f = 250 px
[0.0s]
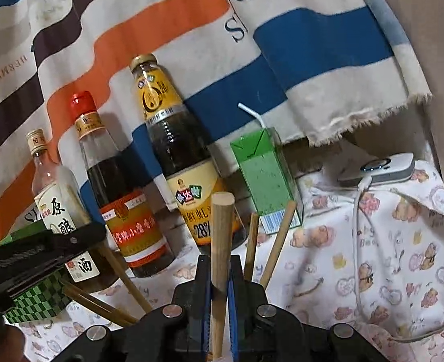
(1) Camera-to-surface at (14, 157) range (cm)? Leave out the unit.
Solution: 32.5
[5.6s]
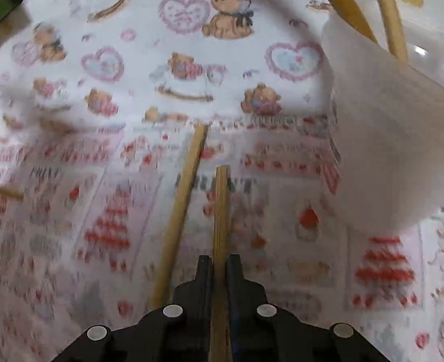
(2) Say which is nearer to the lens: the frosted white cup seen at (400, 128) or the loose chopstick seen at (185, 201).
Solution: frosted white cup
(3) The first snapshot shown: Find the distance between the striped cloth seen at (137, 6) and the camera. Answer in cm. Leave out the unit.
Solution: 25.7
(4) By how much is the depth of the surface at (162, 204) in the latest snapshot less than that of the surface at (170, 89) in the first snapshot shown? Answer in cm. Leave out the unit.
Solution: 10.1
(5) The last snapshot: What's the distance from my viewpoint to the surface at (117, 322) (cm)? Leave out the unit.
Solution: 11.8
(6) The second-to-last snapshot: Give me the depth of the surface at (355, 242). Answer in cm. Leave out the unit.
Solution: 23.1
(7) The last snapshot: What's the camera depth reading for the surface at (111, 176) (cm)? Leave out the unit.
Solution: 17.7
